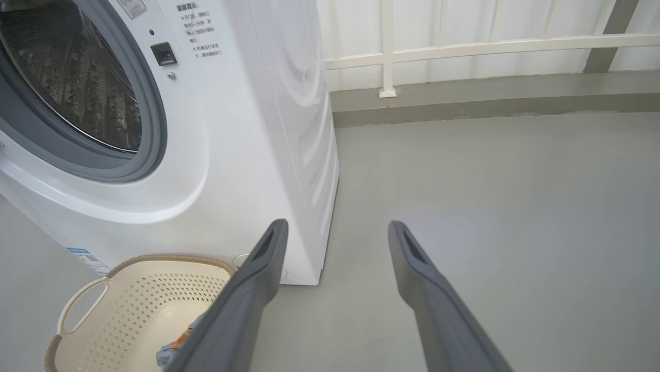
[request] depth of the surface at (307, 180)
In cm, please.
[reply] 43.7 centimetres.
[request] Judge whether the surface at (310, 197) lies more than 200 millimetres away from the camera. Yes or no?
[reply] Yes.
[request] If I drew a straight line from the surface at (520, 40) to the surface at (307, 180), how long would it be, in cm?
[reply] 96.8 centimetres.
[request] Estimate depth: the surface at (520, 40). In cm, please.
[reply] 87.5 centimetres.
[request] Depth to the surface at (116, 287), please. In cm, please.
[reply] 45.9 centimetres.
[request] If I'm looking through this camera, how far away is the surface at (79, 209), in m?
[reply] 0.436 metres.
